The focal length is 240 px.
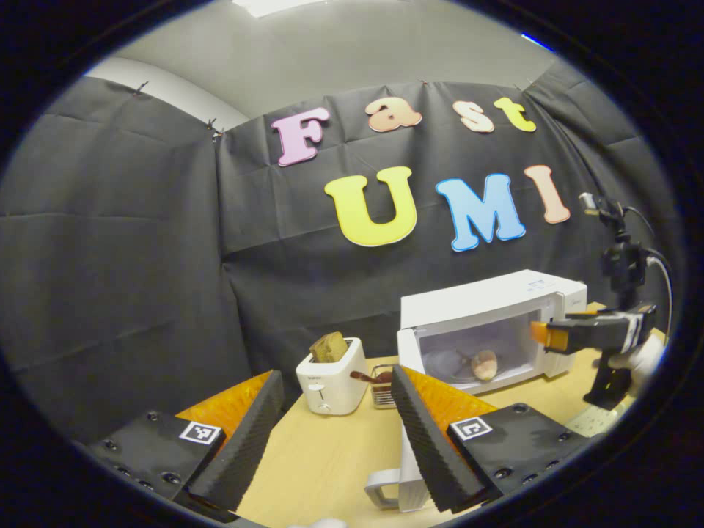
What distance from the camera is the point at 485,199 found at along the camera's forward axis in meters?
0.81

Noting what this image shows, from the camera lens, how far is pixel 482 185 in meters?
0.82

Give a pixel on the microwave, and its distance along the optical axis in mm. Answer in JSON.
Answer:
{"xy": [486, 297], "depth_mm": 482}

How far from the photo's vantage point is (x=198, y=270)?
2.347ft

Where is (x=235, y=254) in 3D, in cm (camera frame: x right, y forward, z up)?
(-47.0, 86.8, 4.4)

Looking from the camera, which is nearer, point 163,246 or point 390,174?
point 163,246

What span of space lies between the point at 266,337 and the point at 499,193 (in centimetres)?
117.9

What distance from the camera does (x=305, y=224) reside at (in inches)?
34.16

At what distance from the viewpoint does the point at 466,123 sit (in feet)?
2.72

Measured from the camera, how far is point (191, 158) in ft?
2.50

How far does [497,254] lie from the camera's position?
79.7cm

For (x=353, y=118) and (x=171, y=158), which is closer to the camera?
(x=171, y=158)

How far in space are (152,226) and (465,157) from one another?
1.24 meters

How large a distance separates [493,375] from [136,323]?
0.97m

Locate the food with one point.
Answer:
[485, 364]

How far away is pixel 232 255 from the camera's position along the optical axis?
34.07 inches

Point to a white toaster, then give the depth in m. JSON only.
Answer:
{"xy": [329, 381], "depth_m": 0.455}

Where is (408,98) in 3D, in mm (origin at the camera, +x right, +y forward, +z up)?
(305, 869, 934)

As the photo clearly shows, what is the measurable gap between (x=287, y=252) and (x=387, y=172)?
21.08 inches

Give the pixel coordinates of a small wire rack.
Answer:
(382, 389)

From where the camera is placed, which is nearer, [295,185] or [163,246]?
[163,246]
